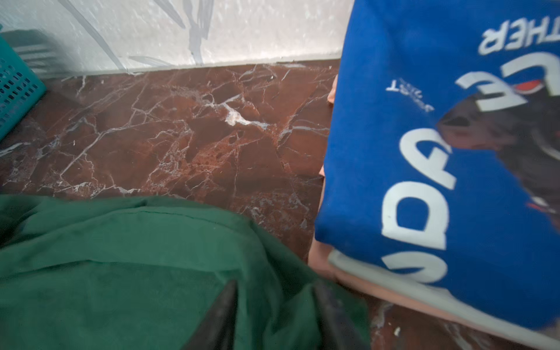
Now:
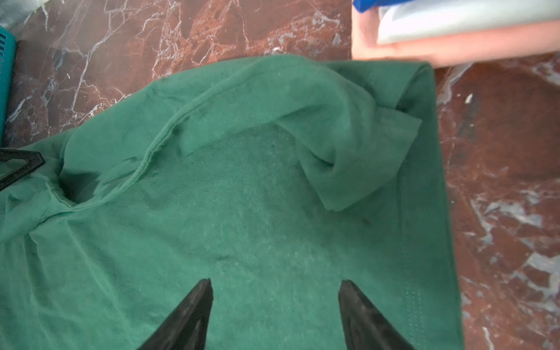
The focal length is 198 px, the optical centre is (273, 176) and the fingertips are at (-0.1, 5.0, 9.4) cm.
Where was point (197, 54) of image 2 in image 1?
[192, 180]
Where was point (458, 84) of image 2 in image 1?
[390, 312]
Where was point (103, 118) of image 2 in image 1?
[85, 209]
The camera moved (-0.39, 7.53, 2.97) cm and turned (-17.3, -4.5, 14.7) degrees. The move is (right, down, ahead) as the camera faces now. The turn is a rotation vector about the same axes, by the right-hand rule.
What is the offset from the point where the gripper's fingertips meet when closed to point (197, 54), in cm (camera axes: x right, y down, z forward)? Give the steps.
Same point in image 1: (192, 180)
Lens distortion: small, but non-square pixels can throw off triangulation
Depth ≈ 20.6 cm
Right of the camera ≈ -7.8 cm
Down from the camera ≈ -11.9 cm
Offset = (right, down, depth) - fingertips = (-7.8, -11.9, 20.6) - (-0.1, 5.0, 9.4) = (-7.7, -16.9, 11.2) cm
Between the fingers? no
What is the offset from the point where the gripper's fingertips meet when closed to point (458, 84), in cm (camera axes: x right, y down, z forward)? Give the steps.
Same point in image 1: (390, 312)
Lens distortion: small, but non-square pixels can throw off triangulation
Depth ≈ 12.3 cm
Right of the camera ≈ 11.6 cm
Down from the camera ≈ -5.4 cm
Offset = (right, down, depth) - fingertips = (11.6, -5.4, 12.3) - (-0.1, 5.0, 9.4) = (11.7, -10.4, 2.9) cm
Between the fingers? no
